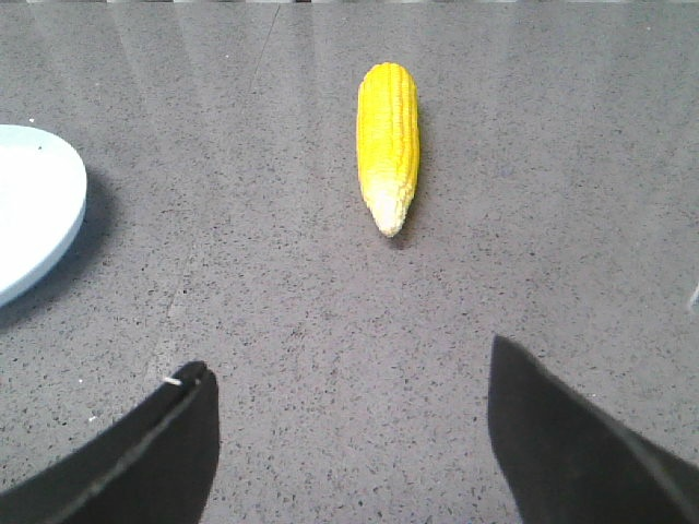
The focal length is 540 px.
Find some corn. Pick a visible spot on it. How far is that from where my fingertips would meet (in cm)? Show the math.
Where the fingertips would meet: pixel (359, 396), depth ≈ 11.7 cm
Corn: pixel (387, 108), depth ≈ 41.1 cm
Forward = object depth − fingertip depth = 41.1 − 11.7 = 29.4 cm
Right of the fingertips ≈ 2.8 cm
Down from the fingertips ≈ -13.9 cm
Distance = √(forward² + right² + down²) = √(29.4² + 2.8² + (-13.9)²) = 32.6 cm
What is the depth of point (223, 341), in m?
0.324
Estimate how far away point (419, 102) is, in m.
0.501
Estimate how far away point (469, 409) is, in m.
0.289
